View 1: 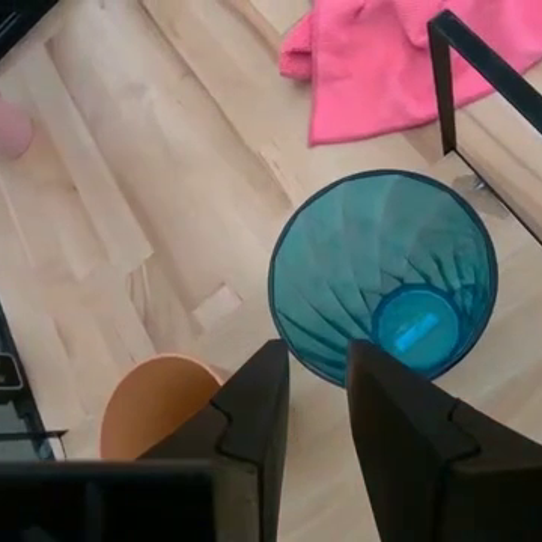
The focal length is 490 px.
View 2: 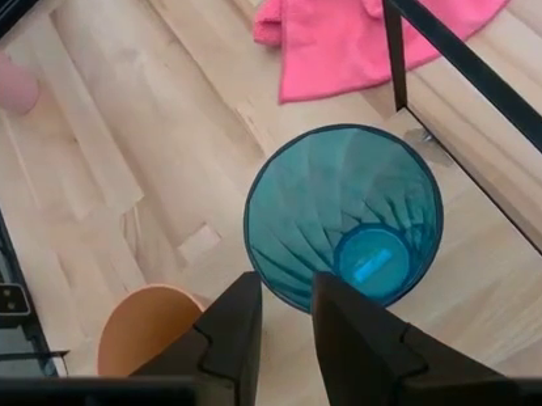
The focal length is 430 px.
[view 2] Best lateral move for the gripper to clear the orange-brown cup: right.
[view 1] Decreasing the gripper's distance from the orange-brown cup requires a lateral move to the left.
